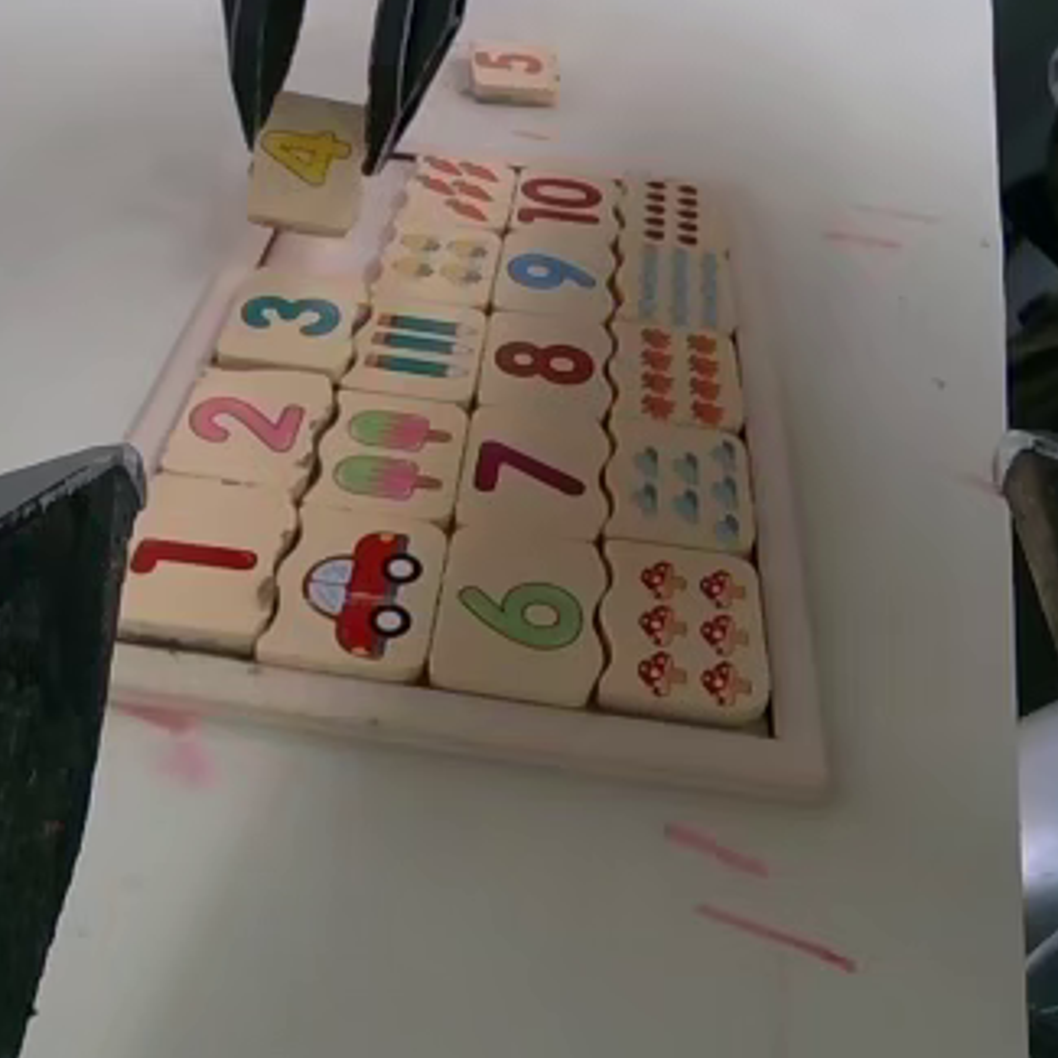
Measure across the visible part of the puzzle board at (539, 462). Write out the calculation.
Real size: about 13.0 cm
Opposite edges: (140, 413), (793, 494)
Size in pixels = sqrt((793 - 140)^2 + (494 - 413)^2) = 658 px
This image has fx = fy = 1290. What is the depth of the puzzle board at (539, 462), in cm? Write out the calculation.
Depth = focal length * real size / size in pixels = 1290 * 13.0 / 658 = 25.5 cm
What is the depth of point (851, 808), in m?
0.20
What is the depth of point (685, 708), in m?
0.21
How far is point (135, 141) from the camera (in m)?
0.35
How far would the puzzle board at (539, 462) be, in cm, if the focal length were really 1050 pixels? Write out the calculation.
Depth = focal length * real size / size in pixels = 1050 * 13.0 / 658 = 20.7 cm
